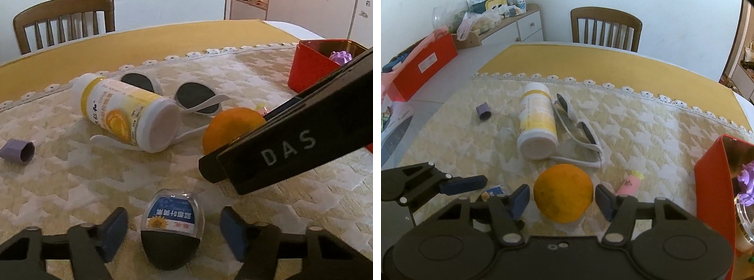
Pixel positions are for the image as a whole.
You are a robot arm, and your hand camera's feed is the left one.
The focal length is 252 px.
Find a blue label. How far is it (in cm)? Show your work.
Pixel: (173, 210)
Edge pixels: (149, 211), (194, 216)
Size in the image = √((194 − 149)² + (216 − 211)²) = 45 px
Physical size ≈ 2.8 cm
Depth = focal length × physical size / size in the image = 252 × 2.8 / 45 = 15.7 cm
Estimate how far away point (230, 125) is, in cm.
16.1
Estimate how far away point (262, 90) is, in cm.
28.7
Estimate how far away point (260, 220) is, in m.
0.163
